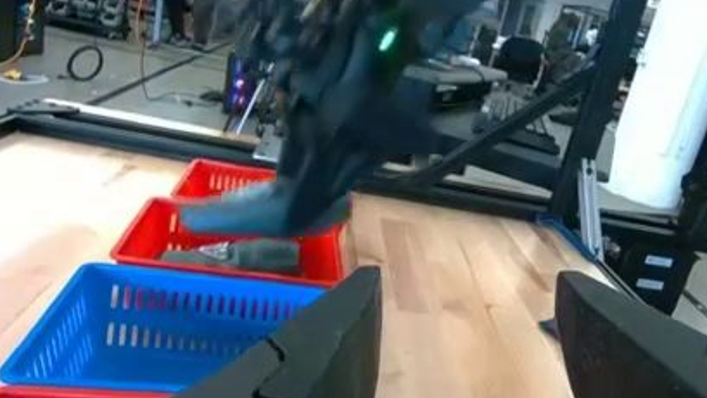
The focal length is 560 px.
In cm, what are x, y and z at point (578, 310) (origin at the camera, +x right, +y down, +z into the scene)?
(3.8, 1.9, 9.0)

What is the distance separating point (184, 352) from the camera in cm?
36.6

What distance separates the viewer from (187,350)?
0.367 m

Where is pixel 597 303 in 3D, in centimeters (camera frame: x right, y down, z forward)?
(3.9, 1.7, 8.5)

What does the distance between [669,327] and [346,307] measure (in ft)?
0.154

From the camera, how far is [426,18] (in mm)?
273

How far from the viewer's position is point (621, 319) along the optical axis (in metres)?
0.078

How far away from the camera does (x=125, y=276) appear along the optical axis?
35.0cm

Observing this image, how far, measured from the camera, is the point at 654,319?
7.7 centimetres

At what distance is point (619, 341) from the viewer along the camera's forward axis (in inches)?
3.00

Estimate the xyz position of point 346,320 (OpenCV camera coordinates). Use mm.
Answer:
(-1, 17, 81)

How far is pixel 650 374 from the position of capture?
0.068 m

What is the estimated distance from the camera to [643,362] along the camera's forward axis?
0.227ft
